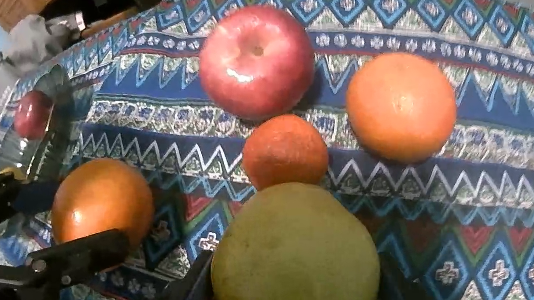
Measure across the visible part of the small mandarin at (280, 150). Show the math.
Physical size ≈ 4.4 cm
Opposite edges: (242, 155), (326, 146)
Apparent size = sqrt((326 - 242)^2 + (155 - 146)^2) = 84 px
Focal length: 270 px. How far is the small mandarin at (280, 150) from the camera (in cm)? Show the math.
Distance from the camera = focal length * physical size / apparent size = 270 * 4.4 / 84 = 14.1 cm
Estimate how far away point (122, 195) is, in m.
0.111
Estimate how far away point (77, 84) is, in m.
0.268
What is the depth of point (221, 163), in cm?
17.6
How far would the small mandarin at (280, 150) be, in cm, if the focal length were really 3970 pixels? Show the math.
Distance from the camera = focal length * physical size / apparent size = 3970 * 4.4 / 84 = 208.0 cm
